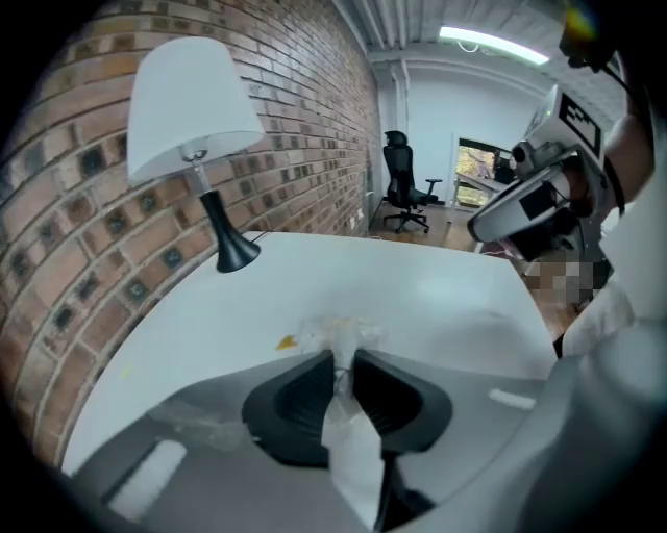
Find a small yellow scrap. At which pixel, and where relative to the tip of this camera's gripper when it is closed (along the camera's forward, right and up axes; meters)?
(285, 340), offset (0.038, -0.061, -0.017)

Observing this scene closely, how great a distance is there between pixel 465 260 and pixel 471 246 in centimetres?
189.9

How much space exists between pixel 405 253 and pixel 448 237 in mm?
1949

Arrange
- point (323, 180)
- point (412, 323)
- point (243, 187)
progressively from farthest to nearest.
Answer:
point (323, 180)
point (243, 187)
point (412, 323)

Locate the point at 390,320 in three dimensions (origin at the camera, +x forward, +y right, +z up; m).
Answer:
(0.155, 0.054, -0.050)

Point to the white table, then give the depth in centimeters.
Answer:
(437,293), 17.3 centimeters

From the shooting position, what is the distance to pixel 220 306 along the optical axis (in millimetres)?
190

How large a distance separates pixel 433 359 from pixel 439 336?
0.026 m

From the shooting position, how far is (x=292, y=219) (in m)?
0.583

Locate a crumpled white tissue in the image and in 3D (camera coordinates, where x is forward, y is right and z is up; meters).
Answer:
(340,332), at (0.113, 0.002, -0.045)

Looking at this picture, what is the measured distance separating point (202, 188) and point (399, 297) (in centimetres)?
33.6

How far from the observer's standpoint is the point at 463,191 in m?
2.272

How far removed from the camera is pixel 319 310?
0.570 ft

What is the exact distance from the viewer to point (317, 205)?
2.415 feet

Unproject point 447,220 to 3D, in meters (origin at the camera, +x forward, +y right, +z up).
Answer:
(2.067, 1.682, 0.793)

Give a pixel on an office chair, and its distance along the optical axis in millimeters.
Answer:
(403, 193), 1569 millimeters

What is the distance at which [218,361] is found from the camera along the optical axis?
0.424 feet

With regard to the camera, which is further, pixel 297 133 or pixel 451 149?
pixel 451 149

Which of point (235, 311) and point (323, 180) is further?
point (323, 180)

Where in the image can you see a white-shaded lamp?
(193, 115)

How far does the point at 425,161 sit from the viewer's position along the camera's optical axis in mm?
2219

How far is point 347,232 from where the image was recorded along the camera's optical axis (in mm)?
1192
